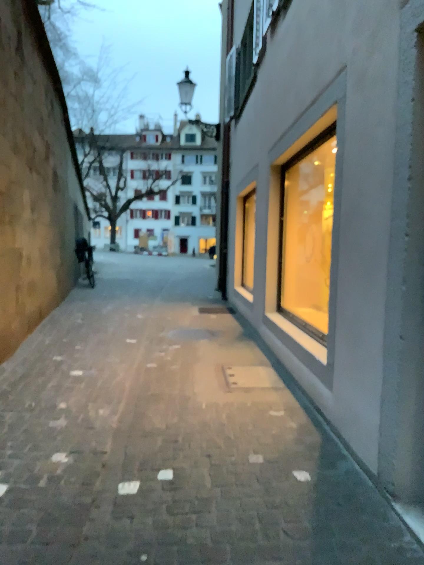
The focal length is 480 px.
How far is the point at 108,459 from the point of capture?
8.52 feet

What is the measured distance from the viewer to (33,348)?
15.3ft

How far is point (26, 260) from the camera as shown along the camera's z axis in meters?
4.98

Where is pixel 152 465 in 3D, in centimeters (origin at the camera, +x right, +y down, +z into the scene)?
(-31, 101, 253)

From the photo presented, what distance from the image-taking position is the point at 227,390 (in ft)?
12.2

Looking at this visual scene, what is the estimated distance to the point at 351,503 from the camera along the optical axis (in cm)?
215

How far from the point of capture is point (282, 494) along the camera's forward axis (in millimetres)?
2232

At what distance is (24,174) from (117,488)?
370 centimetres

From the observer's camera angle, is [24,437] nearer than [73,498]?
No

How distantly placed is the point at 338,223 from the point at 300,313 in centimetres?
191

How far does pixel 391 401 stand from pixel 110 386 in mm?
2301

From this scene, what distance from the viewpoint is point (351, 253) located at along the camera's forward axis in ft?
8.77

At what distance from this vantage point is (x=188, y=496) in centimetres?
223

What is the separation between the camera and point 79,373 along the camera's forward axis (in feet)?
13.3

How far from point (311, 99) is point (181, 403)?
2.45m

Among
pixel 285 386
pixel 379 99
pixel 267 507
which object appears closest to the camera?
pixel 267 507

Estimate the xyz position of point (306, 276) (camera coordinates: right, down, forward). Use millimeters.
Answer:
(906, -4, 4492)

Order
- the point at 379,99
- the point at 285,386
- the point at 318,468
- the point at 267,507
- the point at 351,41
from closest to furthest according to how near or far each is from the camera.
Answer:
the point at 267,507 → the point at 379,99 → the point at 318,468 → the point at 351,41 → the point at 285,386

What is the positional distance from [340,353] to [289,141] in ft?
7.23

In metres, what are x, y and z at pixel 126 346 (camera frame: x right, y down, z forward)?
(-0.88, 0.72, 4.90)

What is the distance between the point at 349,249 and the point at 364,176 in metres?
0.42

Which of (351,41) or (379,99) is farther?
(351,41)

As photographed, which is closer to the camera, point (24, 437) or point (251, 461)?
point (251, 461)
